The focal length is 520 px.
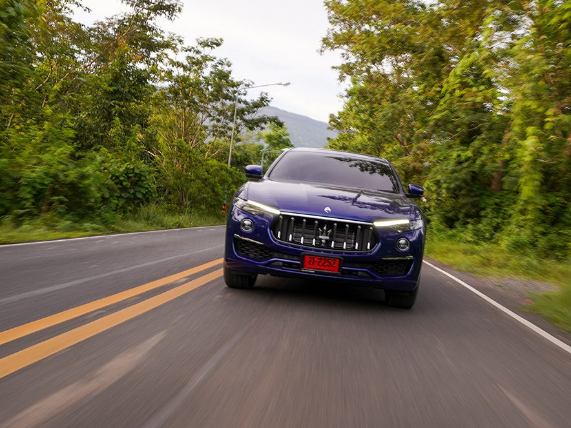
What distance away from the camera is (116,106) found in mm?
22983

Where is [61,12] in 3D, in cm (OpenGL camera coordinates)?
(-1006, 911, -2413)

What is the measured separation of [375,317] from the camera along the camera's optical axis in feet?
15.5

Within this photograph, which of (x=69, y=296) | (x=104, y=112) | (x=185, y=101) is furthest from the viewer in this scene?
(x=185, y=101)

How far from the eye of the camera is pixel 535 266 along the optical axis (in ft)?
35.1

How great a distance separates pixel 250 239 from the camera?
490 cm

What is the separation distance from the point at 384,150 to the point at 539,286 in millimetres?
22105

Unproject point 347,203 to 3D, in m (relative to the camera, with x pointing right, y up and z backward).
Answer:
(0.62, 0.10, -5.05)

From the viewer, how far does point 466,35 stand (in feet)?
56.9

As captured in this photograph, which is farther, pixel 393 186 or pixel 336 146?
pixel 336 146

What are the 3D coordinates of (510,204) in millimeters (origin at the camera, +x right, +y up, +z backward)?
(7041, 282, -15667)

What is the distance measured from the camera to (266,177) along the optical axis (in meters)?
6.19

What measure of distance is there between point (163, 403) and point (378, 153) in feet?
96.5

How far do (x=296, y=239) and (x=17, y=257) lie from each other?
418 cm

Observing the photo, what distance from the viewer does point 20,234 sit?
9.33 metres

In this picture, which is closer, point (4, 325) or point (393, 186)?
point (4, 325)

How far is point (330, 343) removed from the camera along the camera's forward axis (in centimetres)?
378

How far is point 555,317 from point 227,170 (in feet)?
89.2

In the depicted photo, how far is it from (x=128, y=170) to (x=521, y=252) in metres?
11.5

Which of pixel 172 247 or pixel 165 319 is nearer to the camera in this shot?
pixel 165 319

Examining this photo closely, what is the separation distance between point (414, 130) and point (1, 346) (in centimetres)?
1913

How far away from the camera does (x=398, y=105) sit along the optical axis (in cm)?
2041

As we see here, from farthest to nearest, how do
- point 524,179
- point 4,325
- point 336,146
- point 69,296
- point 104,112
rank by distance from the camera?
point 336,146 → point 104,112 → point 524,179 → point 69,296 → point 4,325
